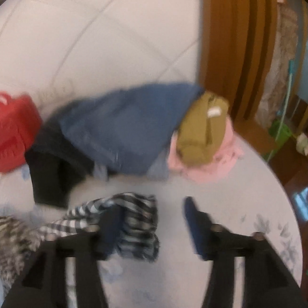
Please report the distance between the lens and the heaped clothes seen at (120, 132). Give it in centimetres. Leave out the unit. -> 34.6
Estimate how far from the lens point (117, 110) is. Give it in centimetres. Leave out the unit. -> 37.6
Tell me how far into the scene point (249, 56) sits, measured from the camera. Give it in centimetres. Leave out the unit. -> 51.1
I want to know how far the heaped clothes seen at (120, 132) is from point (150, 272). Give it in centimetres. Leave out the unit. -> 31.7
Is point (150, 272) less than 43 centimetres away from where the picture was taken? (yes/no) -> yes
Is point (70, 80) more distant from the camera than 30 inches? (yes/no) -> no
